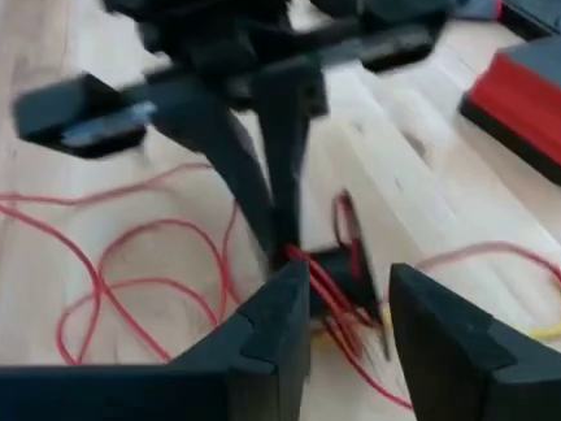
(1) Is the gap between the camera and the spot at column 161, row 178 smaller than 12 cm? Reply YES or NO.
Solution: NO
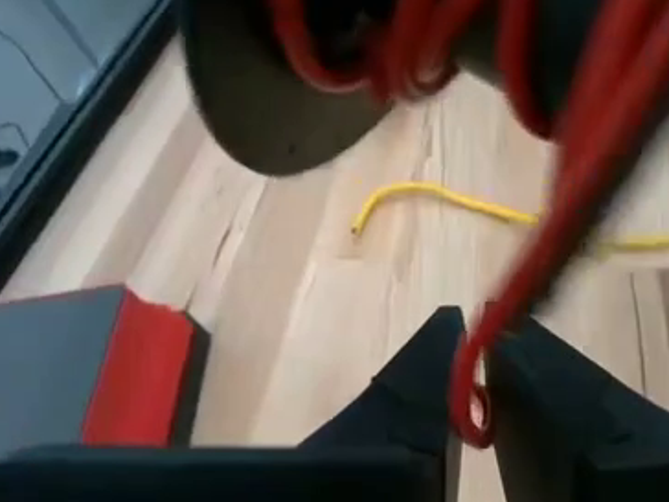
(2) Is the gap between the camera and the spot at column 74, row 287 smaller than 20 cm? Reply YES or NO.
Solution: NO
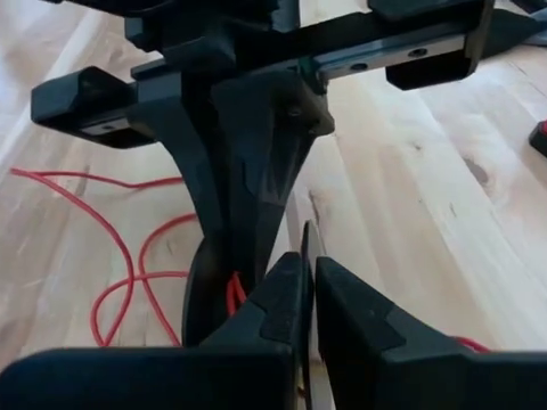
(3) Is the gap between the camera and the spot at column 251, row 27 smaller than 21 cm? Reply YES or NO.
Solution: YES
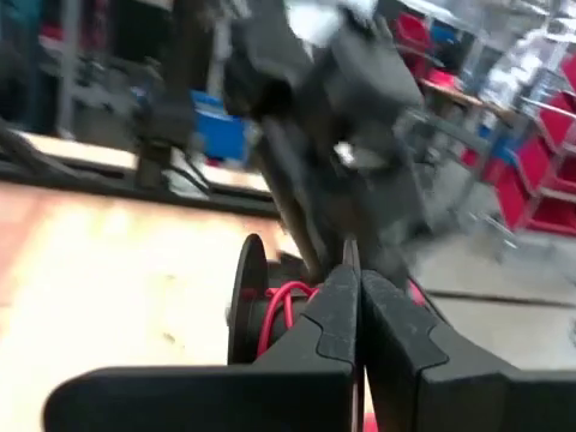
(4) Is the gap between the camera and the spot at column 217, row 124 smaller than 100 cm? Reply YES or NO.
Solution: NO
